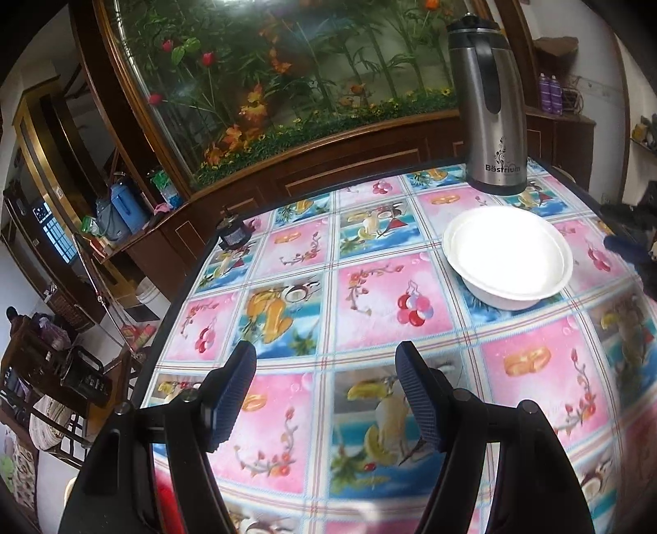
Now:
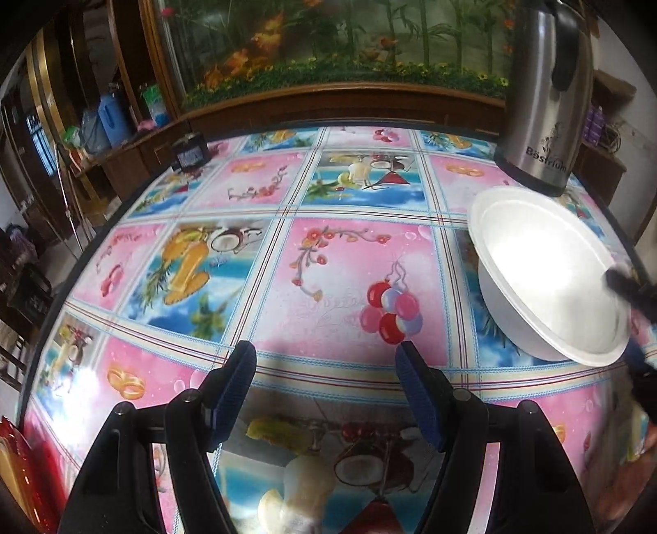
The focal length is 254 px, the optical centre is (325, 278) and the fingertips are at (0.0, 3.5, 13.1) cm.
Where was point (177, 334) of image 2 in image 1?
[283, 358]
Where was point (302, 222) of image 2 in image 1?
[345, 271]
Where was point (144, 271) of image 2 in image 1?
[235, 327]
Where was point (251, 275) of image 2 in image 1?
[323, 311]
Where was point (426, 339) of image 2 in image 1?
[437, 318]
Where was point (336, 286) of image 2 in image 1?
[378, 304]
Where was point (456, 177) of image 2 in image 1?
[439, 207]
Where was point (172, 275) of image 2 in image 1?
[262, 324]
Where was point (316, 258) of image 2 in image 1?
[361, 291]
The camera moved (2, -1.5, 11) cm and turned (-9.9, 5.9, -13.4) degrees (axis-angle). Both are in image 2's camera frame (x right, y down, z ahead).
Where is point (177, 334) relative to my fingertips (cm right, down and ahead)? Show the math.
Match in image 1: (283, 358)
Lens distortion: too large to triangulate
Depth by eye ≈ 15.9 cm
Right of the camera ≈ -10.8 cm
Down from the camera ≈ 4.1 cm
Offset = (right, down, depth) - fingertips = (-10.8, 4.1, 15.9) - (0.0, 3.5, 13.1) = (-10.8, 0.6, 2.8) cm
If I closed now, would that point be between the fingertips? no
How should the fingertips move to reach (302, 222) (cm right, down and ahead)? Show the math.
Match in image 1: (345, 271)
Lens distortion: too large to triangulate
Depth by eye ≈ 21.7 cm
Right of the camera = (x - centre x) · depth / focal length = (302 - 325) · 21.7 / 254 = -2.0 cm
Down from the camera = (y - centre y) · depth / focal length = (222 - 278) · 21.7 / 254 = -4.8 cm
Offset = (right, down, depth) - fingertips = (-2.0, -4.8, 21.7) - (0.0, 3.5, 13.1) = (-2.0, -8.3, 8.6) cm
If I closed now, would that point be between the fingertips? no
